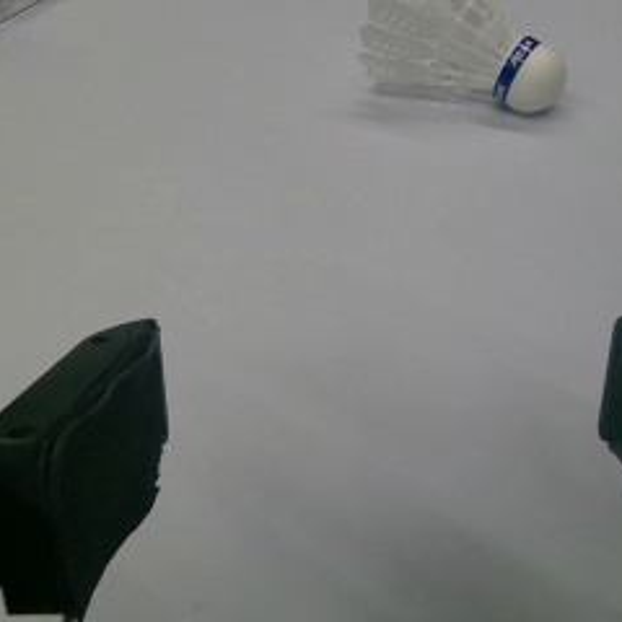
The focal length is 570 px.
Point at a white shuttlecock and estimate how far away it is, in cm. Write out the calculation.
Location: (444, 45)
Edge pixels: (364, 26), (562, 69)
Apparent span = sqrt((562 - 364)^2 + (69 - 26)^2) = 203 px
True span: about 7.9 cm
Distance from the camera = focal length * true span / apparent span = 570 * 7.9 / 203 = 22.2 cm
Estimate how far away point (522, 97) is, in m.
0.223
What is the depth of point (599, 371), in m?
0.152
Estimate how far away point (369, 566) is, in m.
0.127
